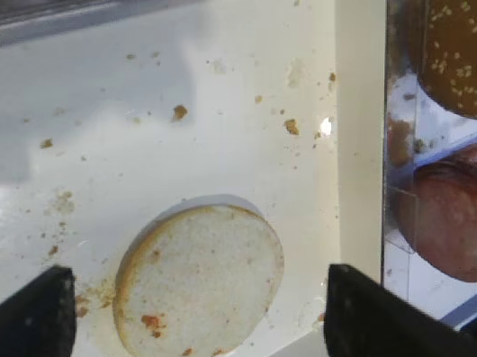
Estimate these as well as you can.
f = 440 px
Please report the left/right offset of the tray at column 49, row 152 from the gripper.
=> Looks like 5.8 centimeters to the left.
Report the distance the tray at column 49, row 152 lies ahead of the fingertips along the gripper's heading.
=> The tray at column 49, row 152: 6.5 centimeters.
